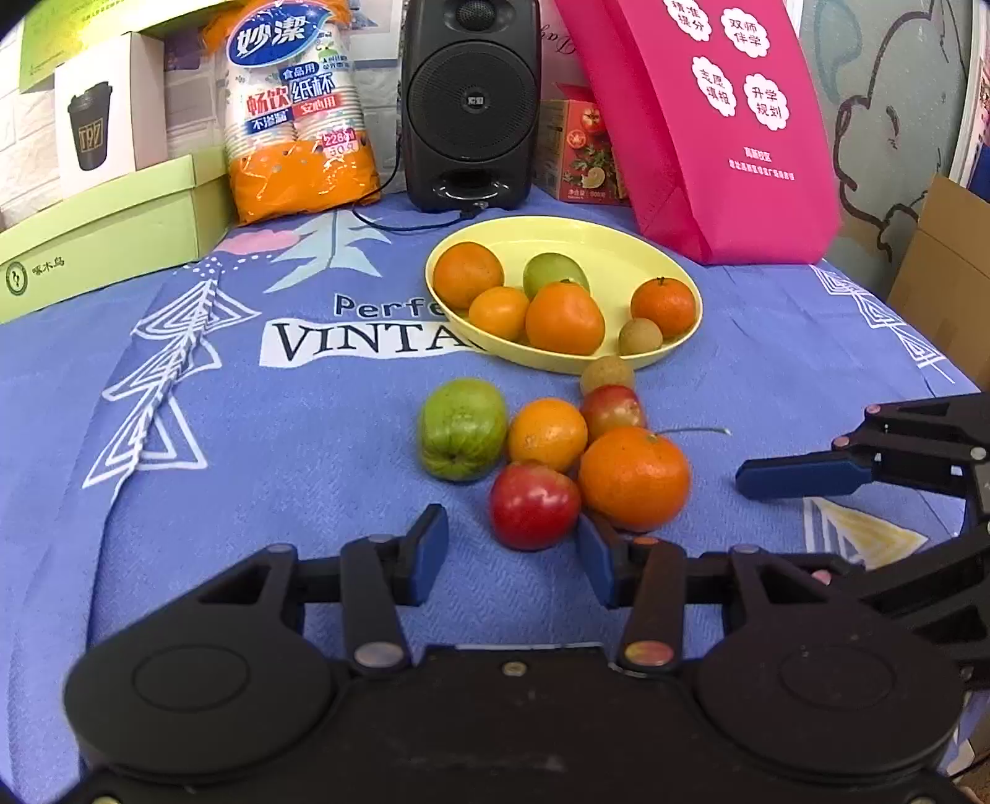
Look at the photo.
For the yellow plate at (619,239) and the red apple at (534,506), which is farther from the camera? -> the yellow plate
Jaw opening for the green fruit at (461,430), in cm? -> 3.5 cm
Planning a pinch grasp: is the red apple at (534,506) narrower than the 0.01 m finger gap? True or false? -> false
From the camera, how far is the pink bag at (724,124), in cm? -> 35.7 cm
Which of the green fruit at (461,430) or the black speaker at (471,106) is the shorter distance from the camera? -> the green fruit
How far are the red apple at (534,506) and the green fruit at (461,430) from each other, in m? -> 0.042 m
